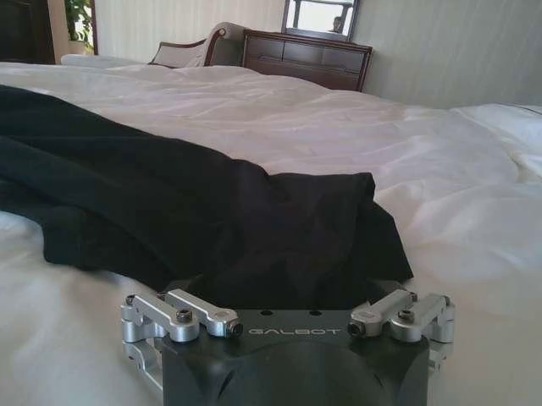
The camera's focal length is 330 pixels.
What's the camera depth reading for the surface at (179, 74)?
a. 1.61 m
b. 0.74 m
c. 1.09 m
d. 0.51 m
c.
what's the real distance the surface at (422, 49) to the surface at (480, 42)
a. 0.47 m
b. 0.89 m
a.
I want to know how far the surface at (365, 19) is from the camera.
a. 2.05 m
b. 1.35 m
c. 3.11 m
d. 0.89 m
c.
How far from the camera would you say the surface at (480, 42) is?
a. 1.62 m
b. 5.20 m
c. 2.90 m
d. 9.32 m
c.
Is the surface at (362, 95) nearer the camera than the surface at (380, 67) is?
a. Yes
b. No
a.
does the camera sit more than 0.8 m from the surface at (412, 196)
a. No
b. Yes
a.
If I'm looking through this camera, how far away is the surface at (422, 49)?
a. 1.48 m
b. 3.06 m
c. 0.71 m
b.
